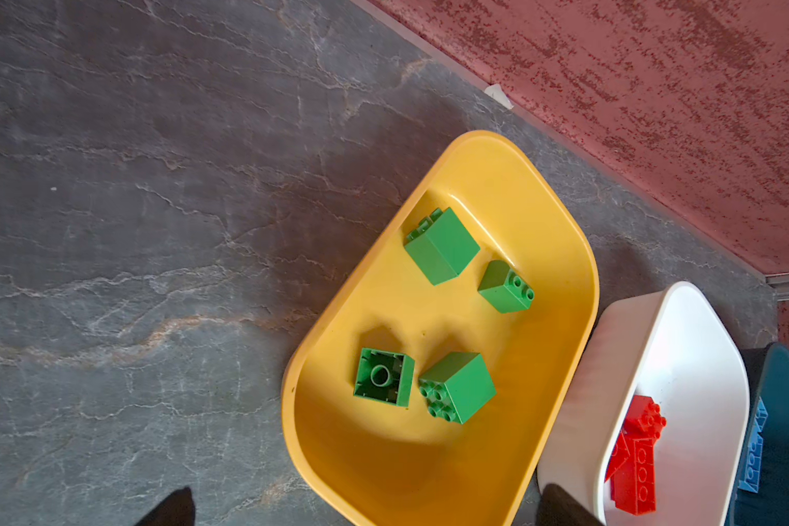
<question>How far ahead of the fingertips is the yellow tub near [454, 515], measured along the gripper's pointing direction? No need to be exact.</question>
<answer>Depth-wise, along the approach, the yellow tub near [454, 515] lies in front of the fingers by 0.08 metres.</answer>
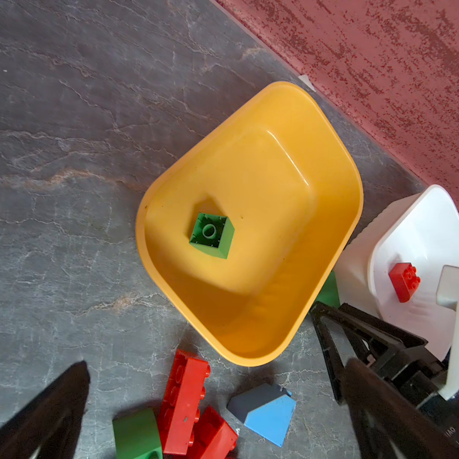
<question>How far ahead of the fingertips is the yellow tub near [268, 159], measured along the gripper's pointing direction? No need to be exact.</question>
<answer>Depth-wise, along the approach, the yellow tub near [268, 159] lies in front of the fingers by 0.26 metres.</answer>
